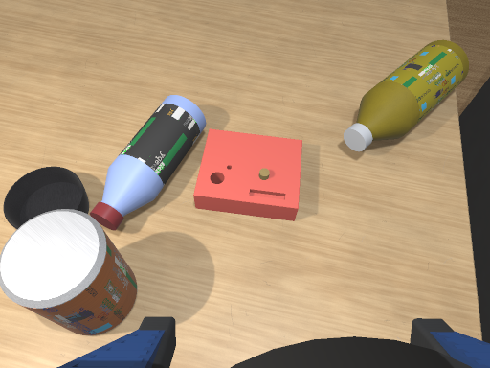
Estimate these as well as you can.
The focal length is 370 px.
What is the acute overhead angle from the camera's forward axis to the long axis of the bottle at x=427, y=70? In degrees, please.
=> 44°
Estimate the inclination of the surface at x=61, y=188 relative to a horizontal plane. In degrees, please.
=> 0°
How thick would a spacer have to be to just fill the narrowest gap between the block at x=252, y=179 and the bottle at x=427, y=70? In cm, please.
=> 4.9 centimeters
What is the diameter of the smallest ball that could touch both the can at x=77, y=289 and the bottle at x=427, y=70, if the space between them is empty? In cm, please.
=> 27.3 centimeters
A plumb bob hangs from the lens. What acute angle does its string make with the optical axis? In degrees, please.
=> 32°
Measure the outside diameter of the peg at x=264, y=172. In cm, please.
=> 1.1 centimeters
